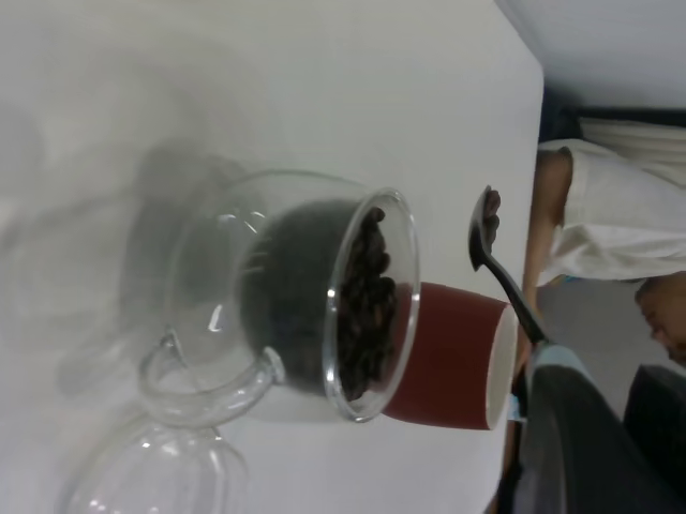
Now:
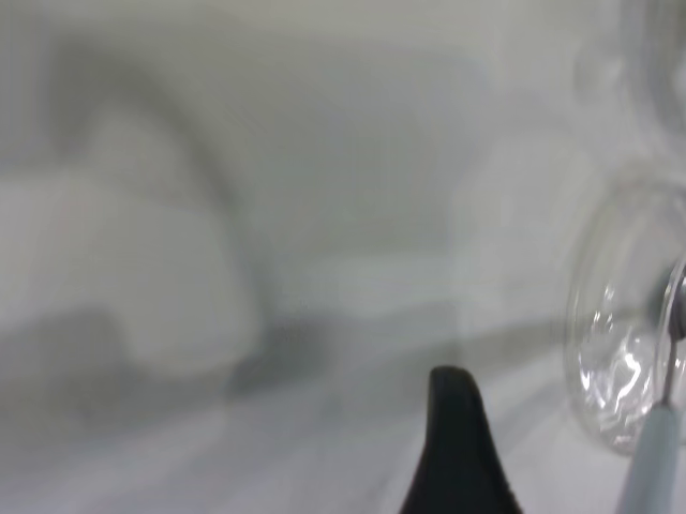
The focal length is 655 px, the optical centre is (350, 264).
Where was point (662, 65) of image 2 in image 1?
[179, 334]
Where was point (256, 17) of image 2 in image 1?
out of view
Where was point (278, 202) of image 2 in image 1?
out of view
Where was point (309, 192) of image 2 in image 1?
out of view
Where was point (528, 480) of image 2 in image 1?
out of view
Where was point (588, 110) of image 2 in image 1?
[93, 397]
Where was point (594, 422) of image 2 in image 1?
out of view
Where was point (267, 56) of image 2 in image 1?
out of view
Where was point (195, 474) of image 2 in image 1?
out of view
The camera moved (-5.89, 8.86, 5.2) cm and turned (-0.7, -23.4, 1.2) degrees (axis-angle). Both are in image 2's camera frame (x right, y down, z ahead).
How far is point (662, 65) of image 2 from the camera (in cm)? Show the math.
In image 1: (179, 334)
Lens distortion: small
Without the rotation = (179, 334) rotated by (0.7, 23.4, -1.2) degrees = (452, 325)
Disparity in y = 325 - 65 = 260 px
Pixels from centre = 325 - 264 = 61 px
Depth = (focal length · move down - pixels from centre · move ahead) / disparity = (655 · 8.86 - 61 · 5.2) / 260 = (5803.3 - 317.2) / 260 = 5486.1 / 260 = 21.1 cm
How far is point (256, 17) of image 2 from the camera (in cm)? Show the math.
In image 1: out of view, so can't triangulate
Depth ≈ 11.5 cm
